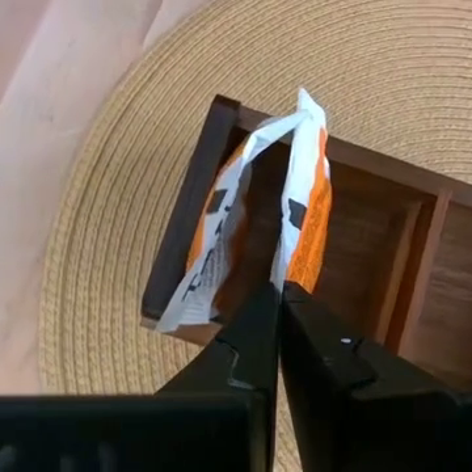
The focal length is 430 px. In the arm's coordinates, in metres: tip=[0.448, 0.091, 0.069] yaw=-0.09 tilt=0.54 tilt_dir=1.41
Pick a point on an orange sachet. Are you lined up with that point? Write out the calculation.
Orange sachet: at (306, 209)
Going straight down, the gripper lands at: (262, 308)
Error right in the image ≈ 0.007 m
Error up in the image ≈ 0.027 m
Image right, in the arm's axes = (cos(yaw), sin(yaw)) = (cos(-0.09), sin(-0.09)) = (0.996, -0.090)
Image up, in the arm's axes = (-sin(yaw), cos(yaw)) = (0.090, 0.996)
Move = error right · image right + error up · image up = 0.007 · (0.996, -0.090) + 0.027 · (0.090, 0.996) = (0.009, 0.026) m
New position = tip + move = (0.448, 0.091) + (0.009, 0.026) = (0.457, 0.117) m
Distance to move = √(0.009² + 0.026²) = 0.028 m
Lined up (within 0.02 m)? 0.028 ≥ 0.02, so no
